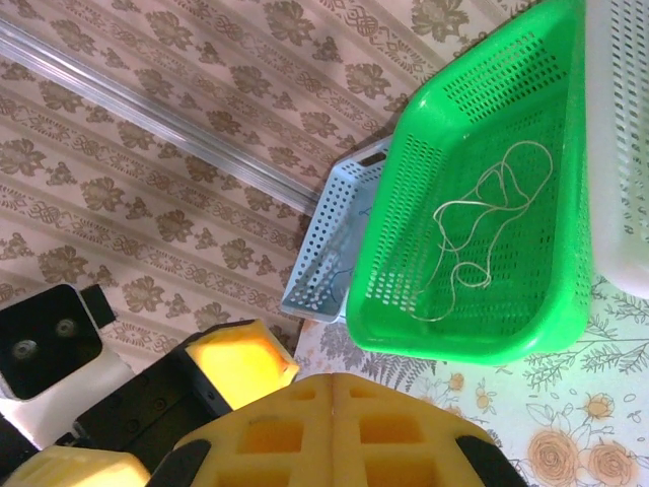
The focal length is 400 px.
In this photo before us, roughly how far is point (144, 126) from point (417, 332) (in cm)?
64.2

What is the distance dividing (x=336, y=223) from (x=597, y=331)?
48.7 cm

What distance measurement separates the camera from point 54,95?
0.702 m

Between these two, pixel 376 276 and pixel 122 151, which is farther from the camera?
pixel 122 151

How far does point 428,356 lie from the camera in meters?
0.337

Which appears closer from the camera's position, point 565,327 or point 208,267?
point 565,327

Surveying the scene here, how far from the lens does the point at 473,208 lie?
19.63 inches

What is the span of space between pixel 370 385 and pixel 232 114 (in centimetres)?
72.7

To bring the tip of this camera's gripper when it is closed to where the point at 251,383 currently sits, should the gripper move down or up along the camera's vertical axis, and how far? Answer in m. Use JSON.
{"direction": "down", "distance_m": 0.027}

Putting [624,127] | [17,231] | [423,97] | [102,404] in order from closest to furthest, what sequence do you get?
1. [102,404]
2. [624,127]
3. [423,97]
4. [17,231]

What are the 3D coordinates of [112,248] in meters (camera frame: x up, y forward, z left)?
(-0.009, 0.700, 0.383)

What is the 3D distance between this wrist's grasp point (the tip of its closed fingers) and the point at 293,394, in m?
0.016

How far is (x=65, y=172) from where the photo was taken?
0.687 meters

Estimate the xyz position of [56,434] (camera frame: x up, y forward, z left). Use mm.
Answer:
(-87, 179, 124)

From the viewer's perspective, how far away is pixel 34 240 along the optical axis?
25.32 inches

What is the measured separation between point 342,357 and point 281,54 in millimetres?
465

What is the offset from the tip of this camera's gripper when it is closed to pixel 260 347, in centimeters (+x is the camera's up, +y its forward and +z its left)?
(-0.9, 7.5, 3.0)

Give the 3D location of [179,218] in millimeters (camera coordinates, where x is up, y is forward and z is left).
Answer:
(48, 773, 288)

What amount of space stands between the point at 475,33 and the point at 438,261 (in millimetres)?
280

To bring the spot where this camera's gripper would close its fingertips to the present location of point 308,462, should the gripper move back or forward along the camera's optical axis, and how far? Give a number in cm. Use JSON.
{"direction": "back", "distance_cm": 3.5}

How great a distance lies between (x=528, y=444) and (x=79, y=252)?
70.4 centimetres

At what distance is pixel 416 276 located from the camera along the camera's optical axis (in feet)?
1.673

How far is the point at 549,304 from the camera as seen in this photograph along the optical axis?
263 mm

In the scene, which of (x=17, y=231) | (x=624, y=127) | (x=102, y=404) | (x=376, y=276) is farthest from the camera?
(x=17, y=231)

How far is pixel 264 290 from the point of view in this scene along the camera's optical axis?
0.831 m

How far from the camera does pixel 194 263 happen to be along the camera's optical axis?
769 millimetres
